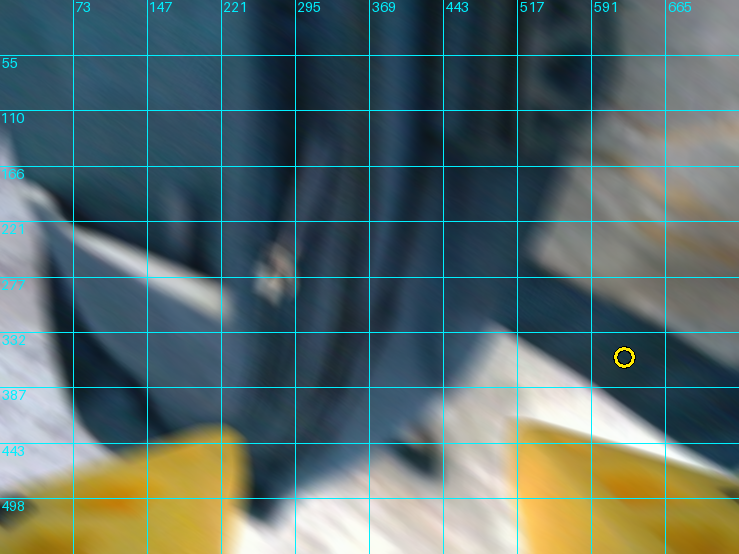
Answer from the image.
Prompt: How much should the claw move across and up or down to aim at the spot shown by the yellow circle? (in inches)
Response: Right: 2.5 inches; up: 0.2 inches.

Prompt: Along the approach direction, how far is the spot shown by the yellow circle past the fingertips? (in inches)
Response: 1.0 inches.

